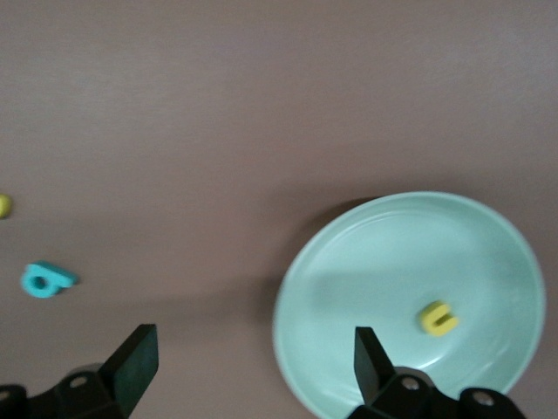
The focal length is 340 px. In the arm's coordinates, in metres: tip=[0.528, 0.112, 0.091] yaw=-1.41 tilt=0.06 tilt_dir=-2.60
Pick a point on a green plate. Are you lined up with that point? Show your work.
Green plate: pixel (487, 227)
Spot straight below the gripper: (262, 267)
Error right in the image: about 0.162 m
Error up in the image: about 0.032 m
Image right, in the arm's axes = (cos(yaw), sin(yaw)) = (cos(-1.41), sin(-1.41)) = (0.160, -0.987)
Image up, in the arm's axes = (-sin(yaw), cos(yaw)) = (0.987, 0.160)
Move = error right * image right + error up * image up = 0.162 * (0.160, -0.987) + 0.032 * (0.987, 0.160) = (0.058, -0.155) m
New position = tip + move = (0.528, 0.112) + (0.058, -0.155) = (0.586, -0.043) m
Distance to move = sqrt(0.058^2 + (-0.155)^2) = 0.165 m
Lined up (within 0.02 m)? 0.165 >= 0.02, so no
